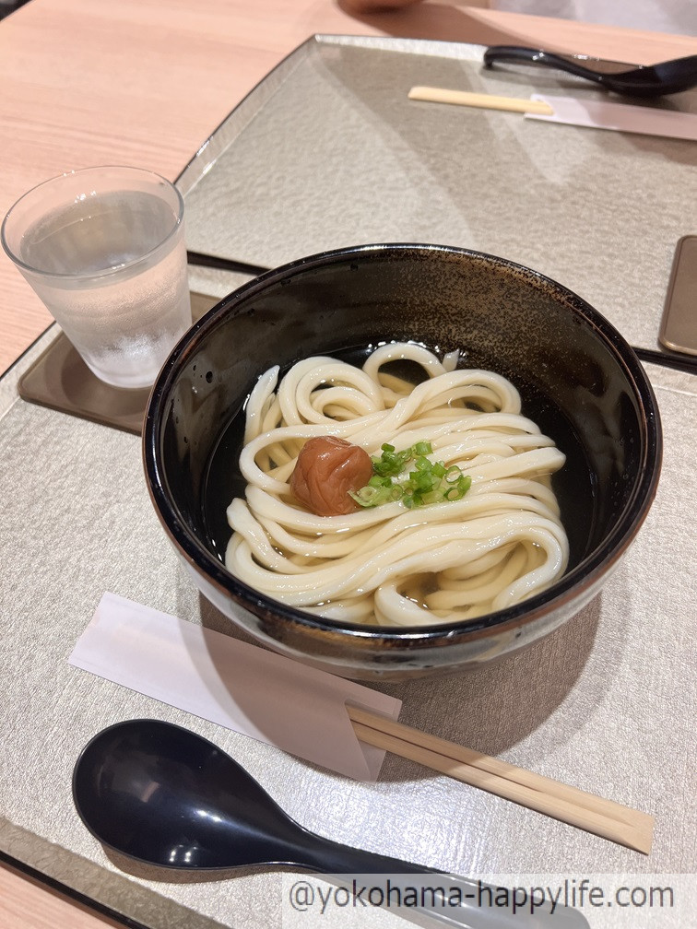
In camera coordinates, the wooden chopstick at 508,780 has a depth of 0.283 m.
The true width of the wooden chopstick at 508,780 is 0.011 m.
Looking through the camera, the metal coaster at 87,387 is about 0.401 m away.
